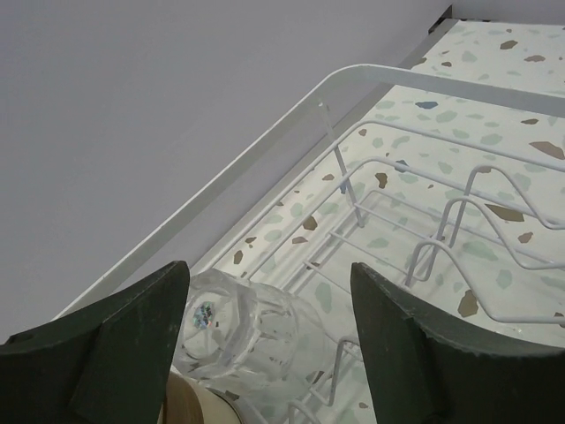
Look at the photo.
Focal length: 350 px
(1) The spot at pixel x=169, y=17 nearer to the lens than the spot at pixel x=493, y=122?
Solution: Yes
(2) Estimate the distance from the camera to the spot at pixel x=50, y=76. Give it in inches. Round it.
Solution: Around 8 inches
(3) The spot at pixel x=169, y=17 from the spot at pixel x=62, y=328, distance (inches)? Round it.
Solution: Around 9 inches
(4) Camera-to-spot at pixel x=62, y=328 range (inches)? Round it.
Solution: Around 3 inches
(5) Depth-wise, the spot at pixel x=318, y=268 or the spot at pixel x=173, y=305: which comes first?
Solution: The spot at pixel x=173, y=305
